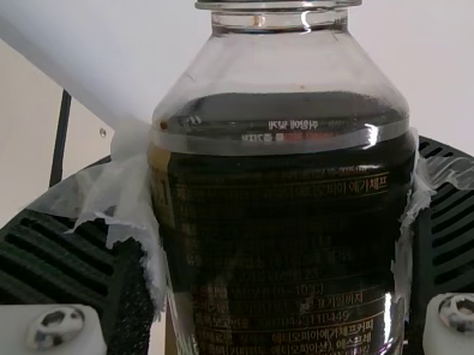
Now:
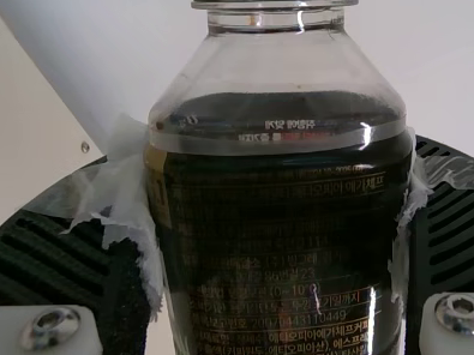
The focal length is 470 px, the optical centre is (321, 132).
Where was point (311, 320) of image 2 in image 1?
moved
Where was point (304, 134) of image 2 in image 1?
moved
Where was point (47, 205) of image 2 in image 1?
on the gripper
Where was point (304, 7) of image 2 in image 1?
moved
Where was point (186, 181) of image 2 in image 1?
on the gripper
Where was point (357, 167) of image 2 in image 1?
moved
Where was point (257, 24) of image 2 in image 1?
moved
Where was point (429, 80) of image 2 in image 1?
out of view
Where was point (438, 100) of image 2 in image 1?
out of view
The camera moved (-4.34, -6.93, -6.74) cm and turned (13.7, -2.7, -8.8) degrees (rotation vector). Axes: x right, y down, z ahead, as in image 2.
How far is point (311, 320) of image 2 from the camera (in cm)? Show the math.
Match in image 1: it moved, so can't triangulate
Estimated depth ≈ 9.6 cm
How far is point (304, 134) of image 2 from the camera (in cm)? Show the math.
Match in image 1: it moved, so can't triangulate
Estimated depth ≈ 8.8 cm
